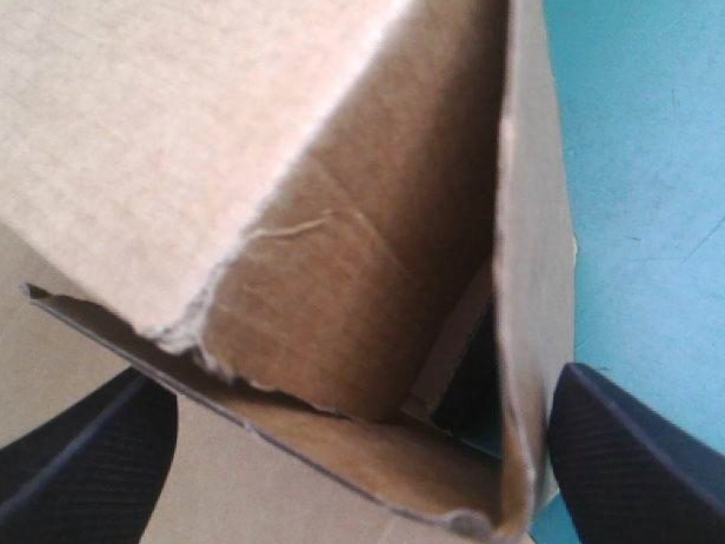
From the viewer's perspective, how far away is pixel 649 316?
23.7 cm

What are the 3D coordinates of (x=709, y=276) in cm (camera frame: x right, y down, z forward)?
(13.6, 0.1, 23.2)

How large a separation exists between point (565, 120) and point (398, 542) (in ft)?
0.658

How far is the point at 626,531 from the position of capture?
9.4cm

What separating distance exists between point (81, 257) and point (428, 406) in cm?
18.6

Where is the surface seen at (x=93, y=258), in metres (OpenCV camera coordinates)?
(-0.040, -0.002, 0.087)

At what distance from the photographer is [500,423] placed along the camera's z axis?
0.246 m

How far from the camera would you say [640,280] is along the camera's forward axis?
0.241m

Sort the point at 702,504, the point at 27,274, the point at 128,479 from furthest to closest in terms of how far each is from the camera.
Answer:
1. the point at 27,274
2. the point at 128,479
3. the point at 702,504

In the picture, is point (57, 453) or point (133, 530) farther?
point (133, 530)

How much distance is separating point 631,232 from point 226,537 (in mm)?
226

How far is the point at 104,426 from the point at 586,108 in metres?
0.248

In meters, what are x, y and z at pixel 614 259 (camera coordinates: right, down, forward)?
(0.106, -0.005, 0.247)

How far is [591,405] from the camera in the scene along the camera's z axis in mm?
104

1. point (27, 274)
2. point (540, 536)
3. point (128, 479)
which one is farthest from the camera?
point (27, 274)

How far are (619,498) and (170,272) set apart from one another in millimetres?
79

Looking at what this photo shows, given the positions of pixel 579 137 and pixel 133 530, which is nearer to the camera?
pixel 133 530

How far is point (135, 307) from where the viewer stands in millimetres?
82

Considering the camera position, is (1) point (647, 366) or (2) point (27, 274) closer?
(1) point (647, 366)

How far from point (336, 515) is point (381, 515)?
2.1 cm

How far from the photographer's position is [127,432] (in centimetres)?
10.0

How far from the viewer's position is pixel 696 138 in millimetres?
247

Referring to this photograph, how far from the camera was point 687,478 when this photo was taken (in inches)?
3.15
